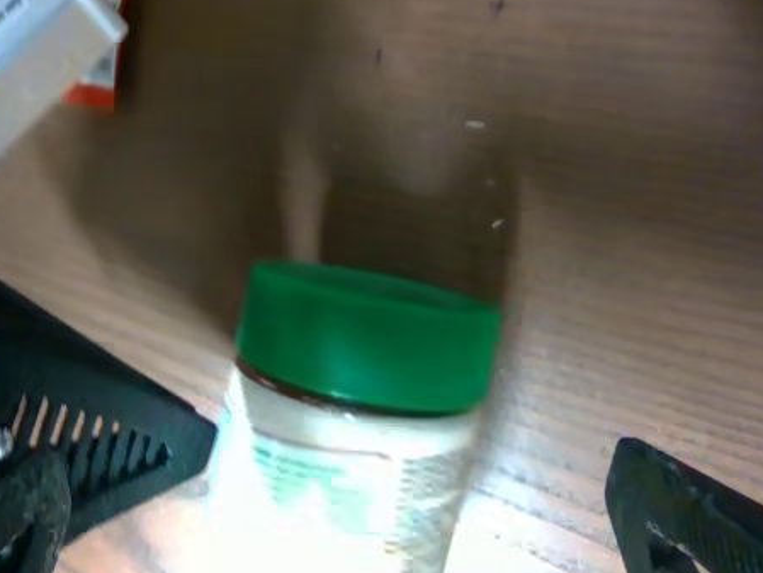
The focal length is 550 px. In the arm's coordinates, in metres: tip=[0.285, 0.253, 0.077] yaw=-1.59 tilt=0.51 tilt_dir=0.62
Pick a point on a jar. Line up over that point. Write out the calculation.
Jar: at (359, 380)
Going straight down, the gripper lands at: (364, 449)
Gap right in the image ≈ 0.000 m
Gap up in the image ≈ 0.015 m
Image right, in the arm's axes = (cos(yaw), sin(yaw)) = (cos(-1.59), sin(-1.59)) = (-0.019, -1.000)
Image up, in the arm's axes = (-sin(yaw), cos(yaw)) = (1.000, -0.019)
Move = gap right × image right + gap up × image up = 0.000 × (-0.019, -1.000) + 0.015 × (1.000, -0.019) = (0.015, 0.000) m
New position = tip + move = (0.285, 0.253) + (0.015, 0.000) = (0.300, 0.253) m
Distance to move = √(0.015² + 0.000²) = 0.015 m
Lined up already (within 0.02 m)? 0.015 < 0.02, so yes
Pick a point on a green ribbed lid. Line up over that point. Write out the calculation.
Green ribbed lid: at (374, 339)
Going straight down, the gripper lands at: (364, 449)
Gap right in the image ≈ 0.003 m
Gap up in the image ≈ 0.024 m
Image right, in the arm's axes = (cos(yaw), sin(yaw)) = (cos(-1.59), sin(-1.59)) = (-0.019, -1.000)
Image up, in the arm's axes = (-sin(yaw), cos(yaw)) = (1.000, -0.019)
Move = gap right × image right + gap up × image up = 0.003 × (-0.019, -1.000) + 0.024 × (1.000, -0.019) = (0.024, -0.003) m
New position = tip + move = (0.285, 0.253) + (0.024, -0.003) = (0.309, 0.250) m
Distance to move = √(0.024² + (-0.003)²) = 0.024 m
Lined up already (within 0.02 m)? 0.024 ≥ 0.02, so no
